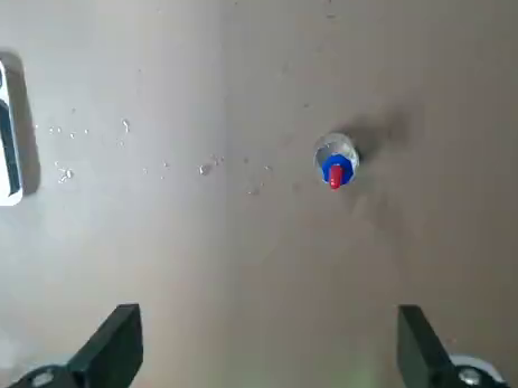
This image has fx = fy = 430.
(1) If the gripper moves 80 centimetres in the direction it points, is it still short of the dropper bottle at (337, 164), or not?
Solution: no
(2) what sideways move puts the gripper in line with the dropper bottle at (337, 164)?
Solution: 5.2 centimetres to the right, approximately.
